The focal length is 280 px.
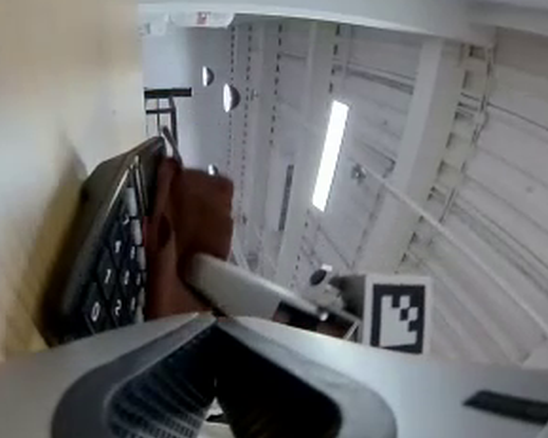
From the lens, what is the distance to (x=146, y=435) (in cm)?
7.1

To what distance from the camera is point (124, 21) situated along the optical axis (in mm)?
279

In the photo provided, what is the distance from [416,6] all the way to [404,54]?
127.3 centimetres

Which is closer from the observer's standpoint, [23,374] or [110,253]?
[23,374]

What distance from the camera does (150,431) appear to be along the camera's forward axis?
0.073 m

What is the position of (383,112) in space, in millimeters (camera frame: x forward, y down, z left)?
(2760, -1034, -1138)

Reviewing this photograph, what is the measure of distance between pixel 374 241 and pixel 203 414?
290.6cm

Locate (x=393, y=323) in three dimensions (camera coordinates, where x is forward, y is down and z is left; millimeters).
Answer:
(199, 73, -84)

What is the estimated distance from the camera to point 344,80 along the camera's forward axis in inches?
126.60

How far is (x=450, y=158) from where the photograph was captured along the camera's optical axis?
86.64 inches

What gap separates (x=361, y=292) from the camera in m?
0.202

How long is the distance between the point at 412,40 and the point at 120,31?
2786mm

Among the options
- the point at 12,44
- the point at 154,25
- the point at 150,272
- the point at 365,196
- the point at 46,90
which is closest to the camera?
the point at 12,44

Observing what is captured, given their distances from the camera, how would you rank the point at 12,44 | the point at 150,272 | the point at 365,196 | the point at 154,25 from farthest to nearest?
the point at 365,196, the point at 154,25, the point at 150,272, the point at 12,44

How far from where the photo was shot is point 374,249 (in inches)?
112.02

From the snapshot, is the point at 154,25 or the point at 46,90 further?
the point at 154,25

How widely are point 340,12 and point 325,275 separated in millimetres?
1356

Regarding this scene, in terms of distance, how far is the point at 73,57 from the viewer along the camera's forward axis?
0.111 meters

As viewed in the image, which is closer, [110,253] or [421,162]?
[110,253]

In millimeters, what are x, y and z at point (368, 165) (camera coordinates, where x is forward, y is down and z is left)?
(3094, -556, -1039)

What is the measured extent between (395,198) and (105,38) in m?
2.594

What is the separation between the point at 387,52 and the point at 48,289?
3186mm

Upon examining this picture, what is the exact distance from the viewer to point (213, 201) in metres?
0.217
